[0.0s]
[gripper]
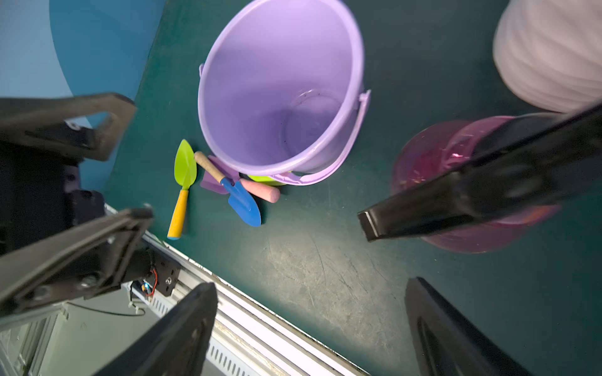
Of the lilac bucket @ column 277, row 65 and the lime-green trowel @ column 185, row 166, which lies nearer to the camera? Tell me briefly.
Going with the lilac bucket.

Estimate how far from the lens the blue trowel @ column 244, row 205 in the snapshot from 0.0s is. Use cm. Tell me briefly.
Estimated at 43.2 cm.

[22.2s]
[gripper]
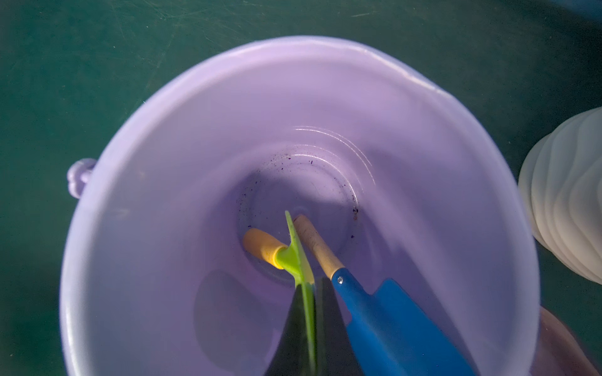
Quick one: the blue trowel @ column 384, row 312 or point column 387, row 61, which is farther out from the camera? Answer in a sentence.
The blue trowel @ column 384, row 312 is further.

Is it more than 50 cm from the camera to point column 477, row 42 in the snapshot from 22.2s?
no

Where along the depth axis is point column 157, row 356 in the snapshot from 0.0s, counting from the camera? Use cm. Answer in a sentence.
I'd estimate 6.1 cm.

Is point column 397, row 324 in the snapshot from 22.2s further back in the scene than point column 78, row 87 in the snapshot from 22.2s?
no

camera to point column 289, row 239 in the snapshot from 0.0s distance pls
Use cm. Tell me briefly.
Looks like 39.3 cm.

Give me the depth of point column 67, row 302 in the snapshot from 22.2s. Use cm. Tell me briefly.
8.7 cm, roughly.

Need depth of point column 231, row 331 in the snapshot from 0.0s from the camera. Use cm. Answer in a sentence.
I'd estimate 41.1 cm.

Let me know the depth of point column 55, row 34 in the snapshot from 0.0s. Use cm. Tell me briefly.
Somewhere near 49.4 cm.

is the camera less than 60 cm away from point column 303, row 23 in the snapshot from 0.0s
yes

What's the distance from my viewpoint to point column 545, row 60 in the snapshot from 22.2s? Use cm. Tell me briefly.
Somewhere near 29.0 cm.

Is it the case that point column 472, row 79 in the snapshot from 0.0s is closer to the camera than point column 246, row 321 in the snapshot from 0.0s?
yes

